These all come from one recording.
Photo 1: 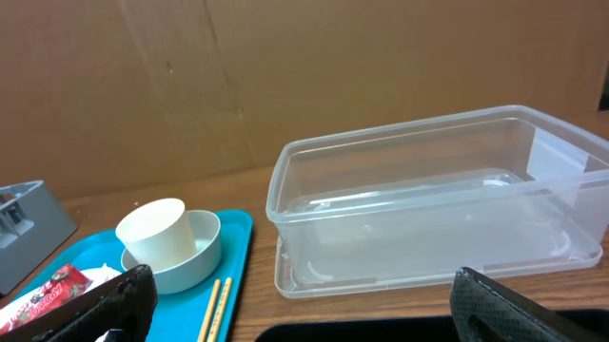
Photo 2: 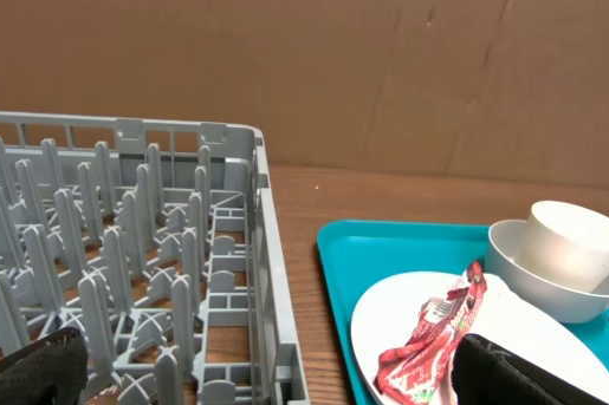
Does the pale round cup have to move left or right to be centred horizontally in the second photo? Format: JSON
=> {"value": "left"}
